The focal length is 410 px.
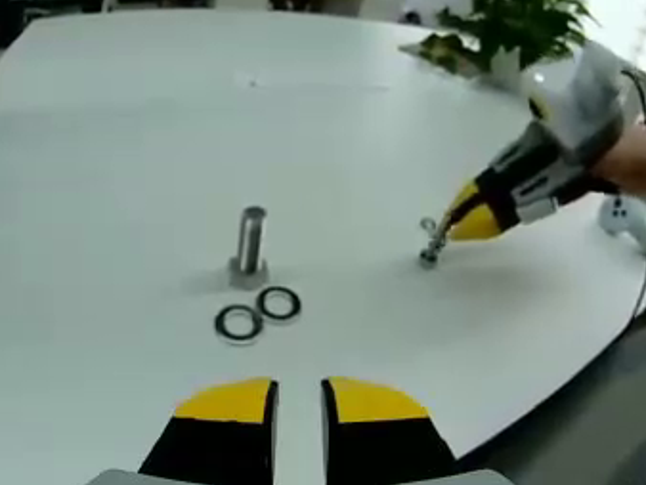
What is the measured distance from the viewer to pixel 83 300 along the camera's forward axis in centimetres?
27.0

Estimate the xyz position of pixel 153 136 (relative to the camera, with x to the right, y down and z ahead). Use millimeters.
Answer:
(-206, -127, 450)

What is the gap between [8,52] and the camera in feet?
1.939

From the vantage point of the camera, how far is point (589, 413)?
0.278 m

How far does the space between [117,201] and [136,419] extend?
220 mm

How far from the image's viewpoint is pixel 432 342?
31.5 centimetres

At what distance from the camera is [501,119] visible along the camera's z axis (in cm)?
75.0

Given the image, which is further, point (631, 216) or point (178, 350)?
point (631, 216)

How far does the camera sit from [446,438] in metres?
0.254

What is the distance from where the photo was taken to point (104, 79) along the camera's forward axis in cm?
55.0

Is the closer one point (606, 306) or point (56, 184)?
point (56, 184)

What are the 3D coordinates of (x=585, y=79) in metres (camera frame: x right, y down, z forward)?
(0.190, -0.108, 0.226)

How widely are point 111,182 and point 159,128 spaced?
125 millimetres

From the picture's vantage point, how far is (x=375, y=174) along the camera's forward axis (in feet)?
1.578

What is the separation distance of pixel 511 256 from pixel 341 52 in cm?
64.6

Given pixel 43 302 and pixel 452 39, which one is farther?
pixel 452 39

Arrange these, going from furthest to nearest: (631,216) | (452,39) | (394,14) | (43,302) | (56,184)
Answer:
(394,14) > (452,39) > (631,216) > (56,184) > (43,302)

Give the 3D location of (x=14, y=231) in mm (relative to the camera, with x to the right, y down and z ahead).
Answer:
(-283, -2, 294)

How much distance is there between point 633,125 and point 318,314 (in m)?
0.306

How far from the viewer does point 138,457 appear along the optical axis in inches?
7.98

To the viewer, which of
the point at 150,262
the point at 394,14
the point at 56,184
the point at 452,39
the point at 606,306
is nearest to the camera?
the point at 150,262

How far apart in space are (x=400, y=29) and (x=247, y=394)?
4.536 feet

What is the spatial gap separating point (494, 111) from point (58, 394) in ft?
2.812
